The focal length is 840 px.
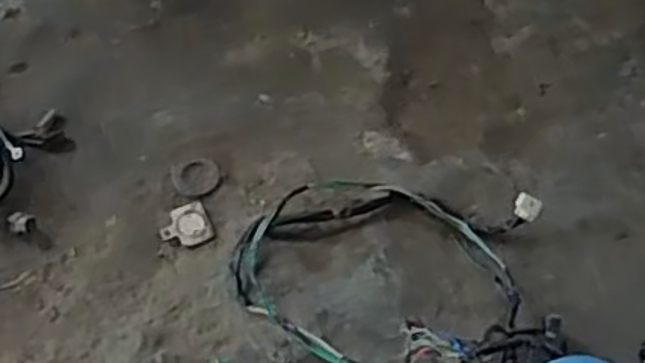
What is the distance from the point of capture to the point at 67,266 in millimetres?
932

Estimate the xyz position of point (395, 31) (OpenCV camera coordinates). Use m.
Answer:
(0.097, -0.201, 1.116)

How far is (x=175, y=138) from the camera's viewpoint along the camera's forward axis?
1.02 meters

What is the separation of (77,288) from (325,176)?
30.2 cm

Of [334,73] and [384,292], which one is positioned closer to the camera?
[384,292]

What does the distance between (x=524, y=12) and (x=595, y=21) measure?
3.77 inches

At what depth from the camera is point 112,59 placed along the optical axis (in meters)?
1.07

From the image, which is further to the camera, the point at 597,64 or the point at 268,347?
the point at 597,64

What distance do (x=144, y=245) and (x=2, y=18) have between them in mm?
388

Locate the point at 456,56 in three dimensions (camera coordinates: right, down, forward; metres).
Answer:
(0.178, -0.165, 1.103)

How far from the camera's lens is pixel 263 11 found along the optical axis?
112.3 centimetres

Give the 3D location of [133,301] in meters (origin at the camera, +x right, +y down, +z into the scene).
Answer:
(-0.200, 0.126, 0.908)

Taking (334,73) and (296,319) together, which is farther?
(334,73)

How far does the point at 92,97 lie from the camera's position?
104.2 centimetres

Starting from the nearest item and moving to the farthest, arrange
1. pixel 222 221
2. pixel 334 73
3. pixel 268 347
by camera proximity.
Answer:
pixel 268 347, pixel 222 221, pixel 334 73

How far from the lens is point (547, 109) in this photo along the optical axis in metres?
1.06

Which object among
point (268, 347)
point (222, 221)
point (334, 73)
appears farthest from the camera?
point (334, 73)

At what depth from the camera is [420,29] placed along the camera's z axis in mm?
1121

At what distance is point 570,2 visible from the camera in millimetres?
1152

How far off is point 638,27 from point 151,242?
70.0cm

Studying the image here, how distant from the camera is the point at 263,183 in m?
0.99

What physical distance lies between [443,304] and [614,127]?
34.0 centimetres

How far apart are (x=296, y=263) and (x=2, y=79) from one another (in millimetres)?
450
